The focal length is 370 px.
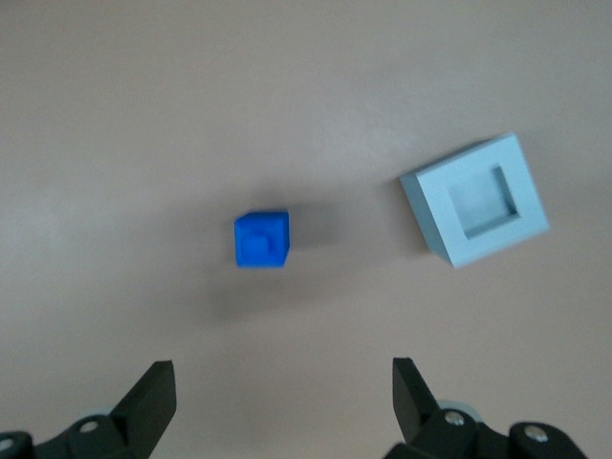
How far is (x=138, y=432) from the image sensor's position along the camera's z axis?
0.361 feet

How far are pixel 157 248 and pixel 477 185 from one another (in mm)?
339

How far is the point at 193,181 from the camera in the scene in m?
0.403

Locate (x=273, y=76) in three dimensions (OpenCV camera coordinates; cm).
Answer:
(-3.9, -16.1, 38.5)

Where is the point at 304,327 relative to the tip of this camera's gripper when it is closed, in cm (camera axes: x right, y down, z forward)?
(0.3, 5.9, 27.0)

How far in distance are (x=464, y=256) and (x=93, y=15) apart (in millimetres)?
442

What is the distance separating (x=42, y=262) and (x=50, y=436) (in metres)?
0.214

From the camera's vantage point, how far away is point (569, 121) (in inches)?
15.04

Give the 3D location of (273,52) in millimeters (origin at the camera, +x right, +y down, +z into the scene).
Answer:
(-38, -185, 381)

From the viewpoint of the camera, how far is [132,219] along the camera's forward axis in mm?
411

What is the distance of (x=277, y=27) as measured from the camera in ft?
1.236

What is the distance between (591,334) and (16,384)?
0.678m

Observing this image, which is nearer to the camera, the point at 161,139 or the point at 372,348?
the point at 161,139

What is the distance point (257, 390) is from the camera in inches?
17.12

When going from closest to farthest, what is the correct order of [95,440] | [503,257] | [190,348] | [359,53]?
[95,440], [359,53], [503,257], [190,348]

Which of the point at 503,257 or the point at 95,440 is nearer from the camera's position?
the point at 95,440

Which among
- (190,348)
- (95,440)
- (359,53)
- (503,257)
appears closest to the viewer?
(95,440)

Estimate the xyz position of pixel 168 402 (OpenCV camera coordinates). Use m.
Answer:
(-0.052, 0.063, 0.135)

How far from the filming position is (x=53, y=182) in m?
0.406

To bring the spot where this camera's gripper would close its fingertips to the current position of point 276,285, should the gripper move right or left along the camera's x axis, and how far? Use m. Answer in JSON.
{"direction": "left", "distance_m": 0.028}

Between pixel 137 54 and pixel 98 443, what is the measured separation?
0.400 metres

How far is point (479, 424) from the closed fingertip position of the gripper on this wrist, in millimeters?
80

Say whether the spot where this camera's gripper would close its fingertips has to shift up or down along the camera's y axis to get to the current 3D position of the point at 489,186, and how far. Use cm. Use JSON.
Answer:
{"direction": "up", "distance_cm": 9.2}

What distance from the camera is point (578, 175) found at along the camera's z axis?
390 mm

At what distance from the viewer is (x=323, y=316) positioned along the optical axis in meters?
0.422

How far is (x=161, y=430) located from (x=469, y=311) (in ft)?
1.213
